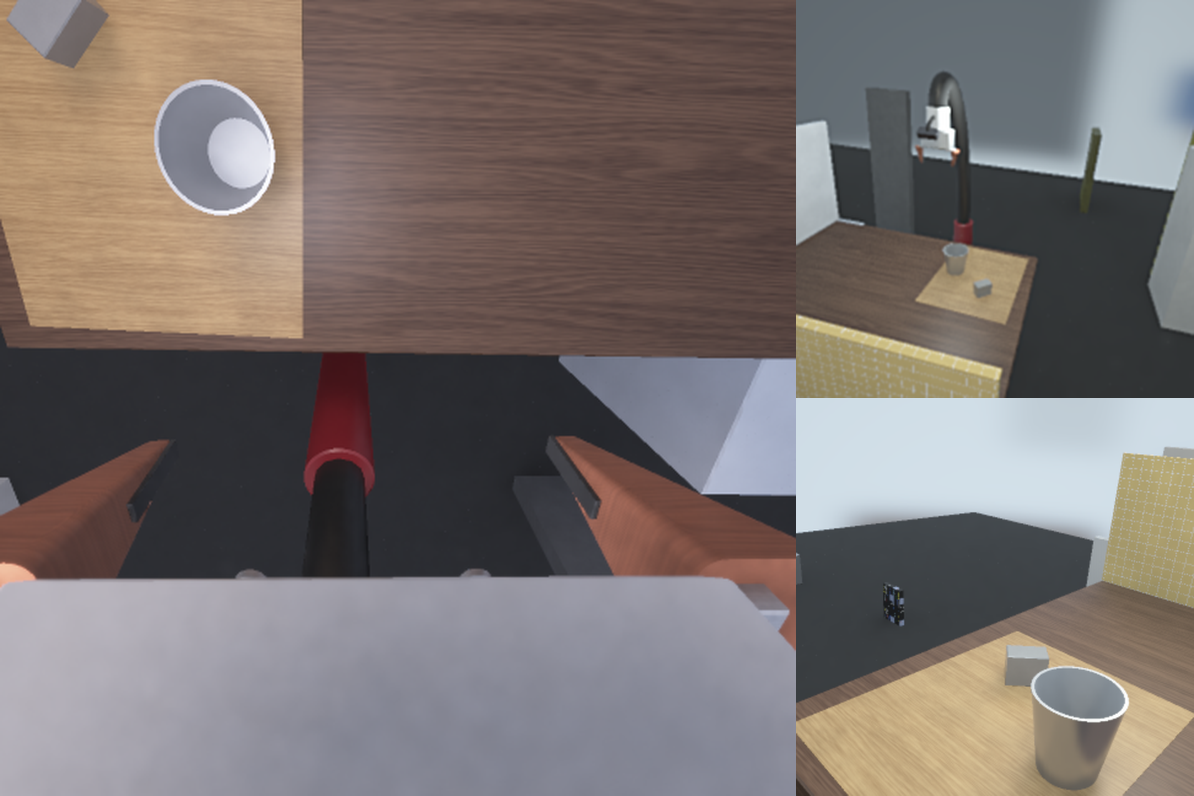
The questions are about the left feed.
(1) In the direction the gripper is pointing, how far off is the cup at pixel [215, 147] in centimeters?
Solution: Approx. 36.9 cm.
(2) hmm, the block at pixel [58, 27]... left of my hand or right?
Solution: Left.
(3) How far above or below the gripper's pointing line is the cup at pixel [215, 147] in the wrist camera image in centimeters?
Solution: Up by 8.9 cm.
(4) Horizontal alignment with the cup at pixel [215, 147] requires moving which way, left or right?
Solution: Left.
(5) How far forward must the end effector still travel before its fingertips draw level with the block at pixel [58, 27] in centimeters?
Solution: Approx. 32.8 cm.
